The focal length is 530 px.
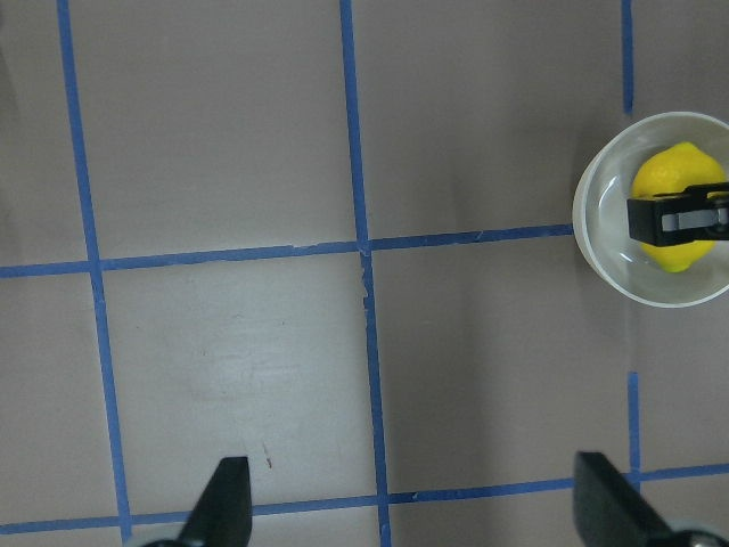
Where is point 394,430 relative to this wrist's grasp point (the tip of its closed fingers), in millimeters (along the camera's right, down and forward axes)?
(12, 89, 331)

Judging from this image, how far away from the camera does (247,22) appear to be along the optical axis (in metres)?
0.452

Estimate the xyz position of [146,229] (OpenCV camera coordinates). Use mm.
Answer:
(-198, -38, 467)

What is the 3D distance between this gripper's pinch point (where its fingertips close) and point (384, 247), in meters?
0.325

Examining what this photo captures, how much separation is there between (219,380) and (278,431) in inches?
2.85

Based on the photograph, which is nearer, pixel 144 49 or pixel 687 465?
pixel 144 49

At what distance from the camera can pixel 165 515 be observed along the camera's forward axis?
0.494m

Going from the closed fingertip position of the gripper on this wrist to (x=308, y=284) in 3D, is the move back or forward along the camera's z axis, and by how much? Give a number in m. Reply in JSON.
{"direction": "forward", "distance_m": 0.316}

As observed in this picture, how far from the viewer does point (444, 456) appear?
49.6 centimetres

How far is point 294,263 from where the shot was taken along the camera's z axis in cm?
47.4

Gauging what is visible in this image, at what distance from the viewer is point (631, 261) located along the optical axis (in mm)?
470

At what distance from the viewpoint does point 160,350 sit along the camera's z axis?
0.478 meters

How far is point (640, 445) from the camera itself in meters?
0.500

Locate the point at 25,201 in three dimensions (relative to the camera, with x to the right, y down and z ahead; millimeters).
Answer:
(-302, -63, 462)

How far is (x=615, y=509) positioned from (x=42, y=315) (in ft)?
1.628

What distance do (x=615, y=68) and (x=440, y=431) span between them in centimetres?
36.3

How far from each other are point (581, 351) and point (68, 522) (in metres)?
0.506

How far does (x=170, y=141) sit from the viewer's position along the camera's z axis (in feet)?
1.511

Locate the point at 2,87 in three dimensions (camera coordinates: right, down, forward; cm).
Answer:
(-31.7, -16.0, 45.2)

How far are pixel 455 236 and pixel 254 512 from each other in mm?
319

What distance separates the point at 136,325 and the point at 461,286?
297 millimetres

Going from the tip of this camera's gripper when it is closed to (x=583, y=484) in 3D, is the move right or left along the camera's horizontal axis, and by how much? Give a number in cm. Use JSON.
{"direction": "right", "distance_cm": 4.4}

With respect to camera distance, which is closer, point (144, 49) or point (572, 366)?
point (144, 49)

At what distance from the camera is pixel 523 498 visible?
0.502 metres
